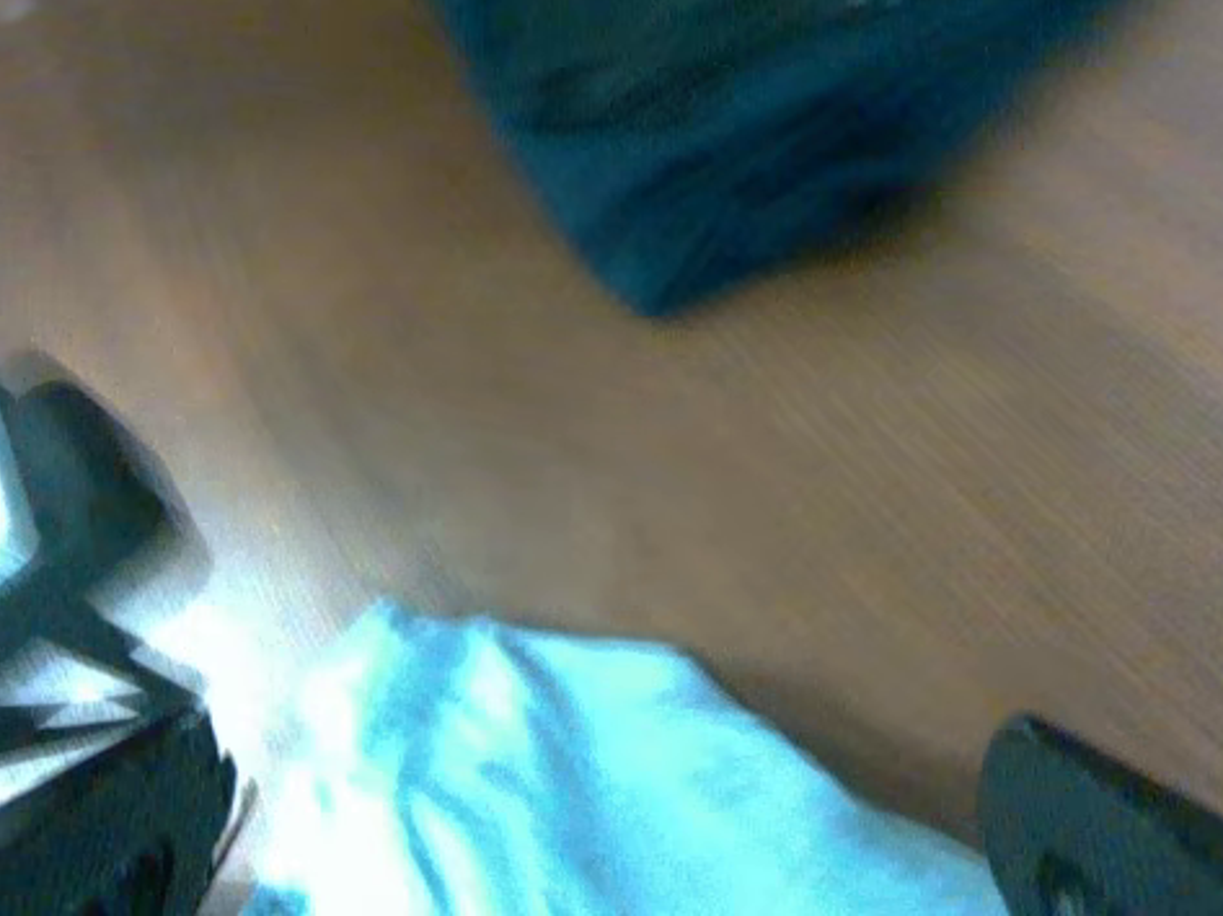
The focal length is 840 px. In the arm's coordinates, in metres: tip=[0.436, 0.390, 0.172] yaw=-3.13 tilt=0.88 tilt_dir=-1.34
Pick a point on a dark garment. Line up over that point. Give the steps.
Dark garment: pixel (722, 115)
Spot straight below the gripper: (752, 803)
Error right in the picture ≈ 0.008 m, ignoring height (the point only appears left of the landing spot because of the viewpoint)
Error up in the picture ≈ 0.235 m
Picture right, in the arm's axes = (cos(yaw), sin(yaw)) = (cos(-3.13), sin(-3.13)) = (-1.000, -0.012)
Picture up, in the arm's axes = (-sin(yaw), cos(yaw)) = (0.012, -1.000)
Move = error right × picture right + error up × picture up = 0.008 × (-1.000, -0.012) + 0.235 × (0.012, -1.000) = (-0.005, -0.235) m
New position = tip + move = (0.436, 0.390) + (-0.005, -0.235) = (0.431, 0.155) m
Length of the move = √((-0.005)² + (-0.235)²) = 0.235 m
Lined up before moving (within 0.02 m)? 0.235 ≥ 0.02, so no
